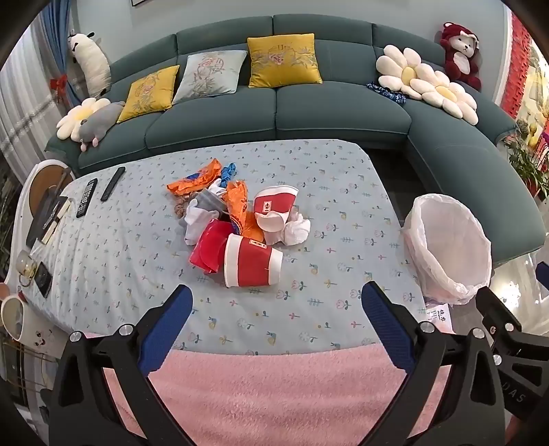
Check whether the width of the red-and-white paper cup at (252, 263) is under 4 cm. Answer yes or no.
no

